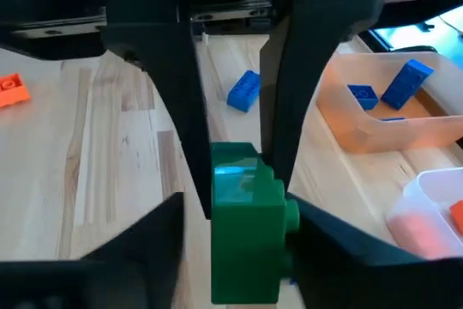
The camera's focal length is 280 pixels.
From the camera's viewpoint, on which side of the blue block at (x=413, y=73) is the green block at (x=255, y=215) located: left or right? Left
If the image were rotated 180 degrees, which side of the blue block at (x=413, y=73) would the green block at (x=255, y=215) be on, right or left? Right
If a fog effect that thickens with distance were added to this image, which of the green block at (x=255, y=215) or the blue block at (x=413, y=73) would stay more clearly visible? The green block
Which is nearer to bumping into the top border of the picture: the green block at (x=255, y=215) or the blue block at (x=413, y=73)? The blue block
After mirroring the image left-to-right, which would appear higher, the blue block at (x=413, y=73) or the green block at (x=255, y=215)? The blue block
